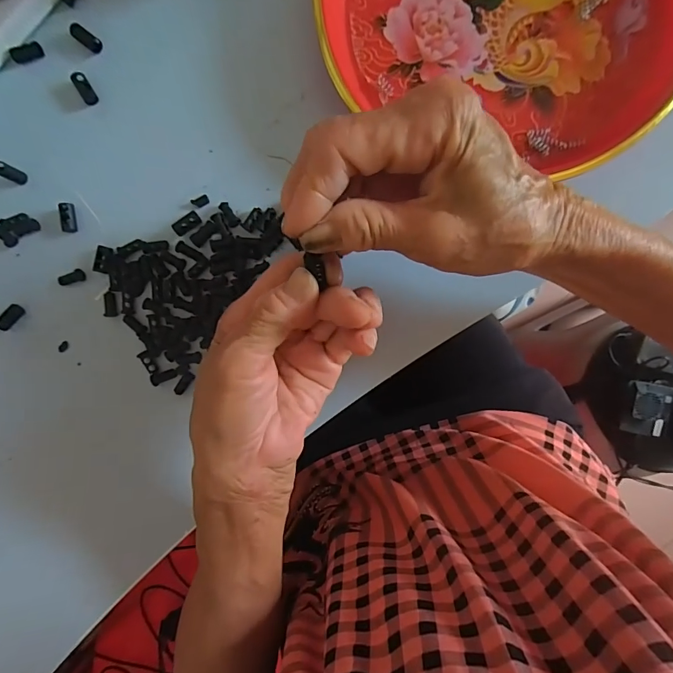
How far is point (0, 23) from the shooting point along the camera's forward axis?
0.907 feet

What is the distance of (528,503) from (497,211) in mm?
187

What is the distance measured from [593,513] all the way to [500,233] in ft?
0.64

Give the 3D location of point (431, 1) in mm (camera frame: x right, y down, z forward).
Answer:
(59, -205, 259)

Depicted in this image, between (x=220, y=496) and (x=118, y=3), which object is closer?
(x=220, y=496)

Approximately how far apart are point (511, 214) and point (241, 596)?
251 mm

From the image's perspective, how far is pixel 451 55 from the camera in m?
0.26

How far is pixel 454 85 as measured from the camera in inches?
5.96

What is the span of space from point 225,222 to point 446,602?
10.14 inches

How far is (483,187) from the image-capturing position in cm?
15.7

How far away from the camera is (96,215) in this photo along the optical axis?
28.6 centimetres

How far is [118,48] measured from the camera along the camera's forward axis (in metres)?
0.28

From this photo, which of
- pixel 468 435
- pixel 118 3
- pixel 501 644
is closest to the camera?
pixel 501 644

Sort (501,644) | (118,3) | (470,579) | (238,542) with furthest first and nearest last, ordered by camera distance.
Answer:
(118,3) → (238,542) → (470,579) → (501,644)

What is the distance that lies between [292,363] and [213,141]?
0.542 ft

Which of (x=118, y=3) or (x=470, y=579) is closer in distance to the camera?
(x=470, y=579)

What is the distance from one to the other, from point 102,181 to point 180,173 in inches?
2.11

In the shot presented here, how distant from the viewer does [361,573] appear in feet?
0.83

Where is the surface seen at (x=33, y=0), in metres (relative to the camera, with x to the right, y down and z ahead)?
(-0.190, -0.211, 0.275)

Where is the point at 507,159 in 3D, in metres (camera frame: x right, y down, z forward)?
(0.067, -0.069, 0.161)

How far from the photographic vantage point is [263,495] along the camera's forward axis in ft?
0.71

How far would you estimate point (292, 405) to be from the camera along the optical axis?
21.4 centimetres
